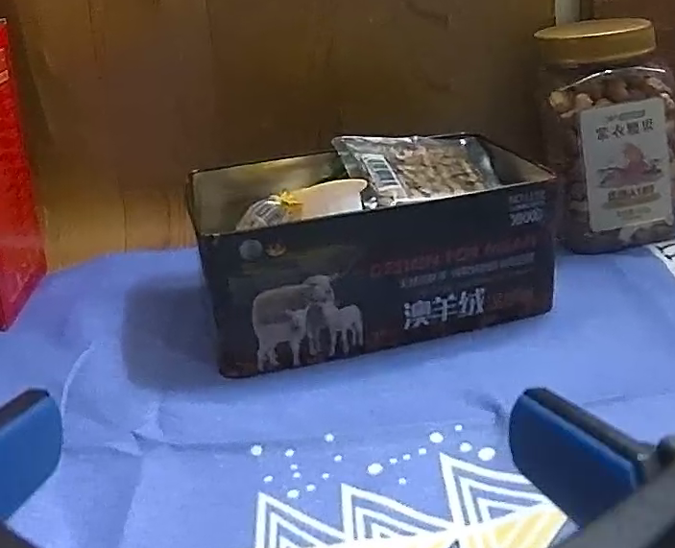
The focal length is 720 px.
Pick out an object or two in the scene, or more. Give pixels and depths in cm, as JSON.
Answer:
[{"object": "black tin box", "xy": [378, 300], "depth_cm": 36.8}]

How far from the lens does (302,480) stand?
0.29 metres

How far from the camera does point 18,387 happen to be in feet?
1.18

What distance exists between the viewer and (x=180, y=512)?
0.919 feet

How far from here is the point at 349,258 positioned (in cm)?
35.7

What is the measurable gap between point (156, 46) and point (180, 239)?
0.482ft

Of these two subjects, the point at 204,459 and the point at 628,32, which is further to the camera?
the point at 628,32

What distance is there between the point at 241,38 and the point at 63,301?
220 mm

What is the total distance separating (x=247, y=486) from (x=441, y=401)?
101mm

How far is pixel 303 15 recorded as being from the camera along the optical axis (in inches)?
18.87

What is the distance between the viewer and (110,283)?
1.512 ft

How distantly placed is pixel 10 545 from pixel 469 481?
9.55 inches

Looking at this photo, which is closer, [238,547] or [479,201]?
[238,547]

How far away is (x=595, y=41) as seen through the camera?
42.8 centimetres

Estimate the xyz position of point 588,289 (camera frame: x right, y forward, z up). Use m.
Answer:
(0.152, 0.415, -0.011)

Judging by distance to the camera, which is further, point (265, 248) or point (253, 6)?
point (253, 6)

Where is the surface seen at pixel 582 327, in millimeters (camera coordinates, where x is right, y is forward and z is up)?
(136, 380, -31)

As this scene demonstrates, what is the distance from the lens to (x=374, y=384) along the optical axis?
0.35m
